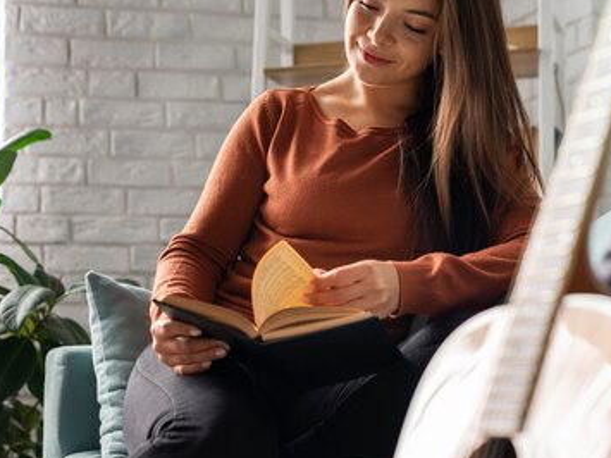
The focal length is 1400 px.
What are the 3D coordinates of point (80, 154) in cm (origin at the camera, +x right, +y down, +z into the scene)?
(-59, -20, 363)

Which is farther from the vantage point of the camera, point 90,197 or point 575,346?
point 90,197

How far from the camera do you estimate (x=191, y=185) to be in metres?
3.70

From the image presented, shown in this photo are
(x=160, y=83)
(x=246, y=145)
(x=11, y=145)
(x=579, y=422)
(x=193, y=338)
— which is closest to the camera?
(x=579, y=422)

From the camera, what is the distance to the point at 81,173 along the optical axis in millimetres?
3623

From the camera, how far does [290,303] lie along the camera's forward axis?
169 centimetres

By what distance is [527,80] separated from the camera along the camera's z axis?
395 cm

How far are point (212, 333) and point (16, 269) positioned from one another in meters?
1.58

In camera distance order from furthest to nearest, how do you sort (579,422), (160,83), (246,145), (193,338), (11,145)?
(160,83) > (11,145) > (246,145) > (193,338) > (579,422)

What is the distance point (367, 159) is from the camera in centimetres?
200

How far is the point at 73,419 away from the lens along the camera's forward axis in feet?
7.63

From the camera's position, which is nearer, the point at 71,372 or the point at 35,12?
the point at 71,372

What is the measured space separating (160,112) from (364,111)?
5.53 feet

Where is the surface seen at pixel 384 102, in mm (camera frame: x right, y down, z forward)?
(117, -188, 2084)

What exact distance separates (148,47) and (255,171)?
5.76ft

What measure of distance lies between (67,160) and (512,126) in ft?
6.03

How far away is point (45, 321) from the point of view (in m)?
2.99

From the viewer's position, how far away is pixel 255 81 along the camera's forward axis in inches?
132

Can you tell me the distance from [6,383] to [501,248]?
1396 mm

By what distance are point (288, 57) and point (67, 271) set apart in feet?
2.60

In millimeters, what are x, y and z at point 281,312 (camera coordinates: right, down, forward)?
(-28, 95, 1598)

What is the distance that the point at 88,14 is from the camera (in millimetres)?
3667

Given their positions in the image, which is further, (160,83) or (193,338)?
(160,83)
